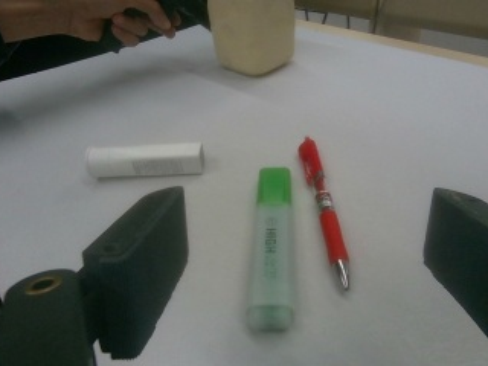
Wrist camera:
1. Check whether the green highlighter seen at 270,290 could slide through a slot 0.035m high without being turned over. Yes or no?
yes
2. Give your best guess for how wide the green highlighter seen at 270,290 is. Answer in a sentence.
That'd be about 0.022m.
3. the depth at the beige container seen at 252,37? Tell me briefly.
Around 0.375m.
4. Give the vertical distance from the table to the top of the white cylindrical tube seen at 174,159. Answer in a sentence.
Its top is 0.021m up.
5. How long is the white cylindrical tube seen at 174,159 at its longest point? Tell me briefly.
Around 0.091m long.
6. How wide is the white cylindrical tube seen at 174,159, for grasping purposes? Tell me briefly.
Approximately 0.023m.
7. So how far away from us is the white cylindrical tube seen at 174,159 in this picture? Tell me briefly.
Maybe 0.258m.
